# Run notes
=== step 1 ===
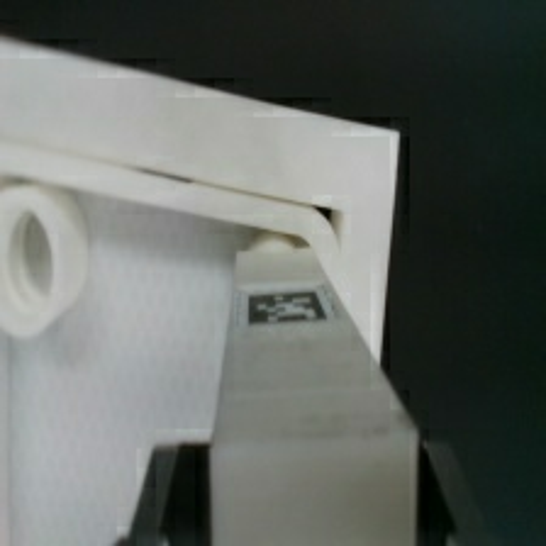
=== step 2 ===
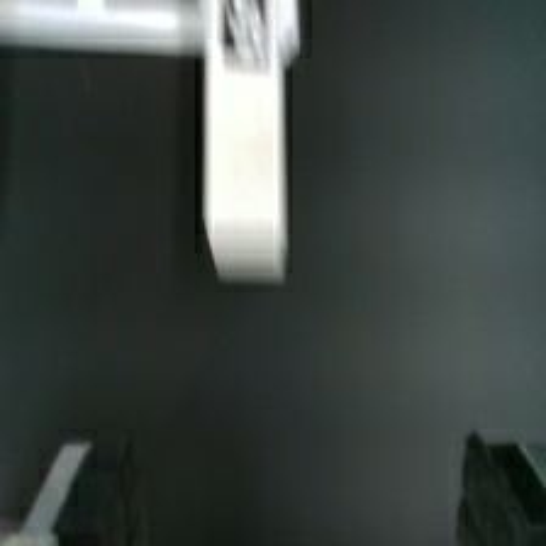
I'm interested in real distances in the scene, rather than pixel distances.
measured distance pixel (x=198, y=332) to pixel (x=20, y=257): 8.3 centimetres.
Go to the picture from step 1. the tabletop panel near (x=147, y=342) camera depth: 18.5 centimetres.
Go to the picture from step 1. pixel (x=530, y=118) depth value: 18.4 centimetres.
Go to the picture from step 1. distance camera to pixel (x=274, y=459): 6.3 centimetres.
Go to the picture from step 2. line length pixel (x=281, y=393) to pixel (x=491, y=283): 10.8 centimetres.
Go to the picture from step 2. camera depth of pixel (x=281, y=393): 17.9 centimetres.
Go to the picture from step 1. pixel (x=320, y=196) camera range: 15.8 centimetres.
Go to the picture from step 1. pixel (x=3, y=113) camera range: 15.1 centimetres.
